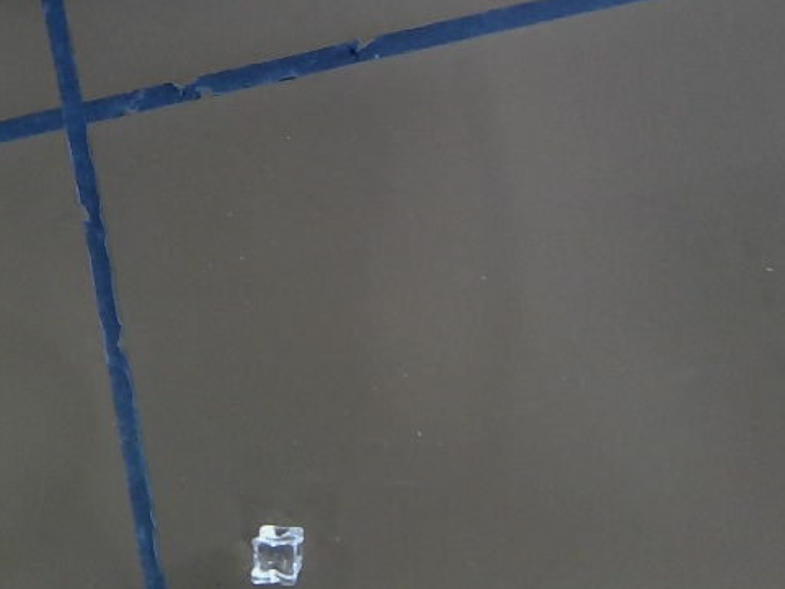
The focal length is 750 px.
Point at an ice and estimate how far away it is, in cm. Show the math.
Pixel: (279, 545)
Opposite edges: (253, 555), (302, 555)
Size in pixels = 302 - 253 = 49 px
Actual size: about 2.1 cm
Distance = focal length * actual size / size in pixels = 750 * 2.1 / 49 = 32.1 cm
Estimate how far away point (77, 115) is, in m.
0.339
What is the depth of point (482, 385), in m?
0.317
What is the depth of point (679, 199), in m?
0.312
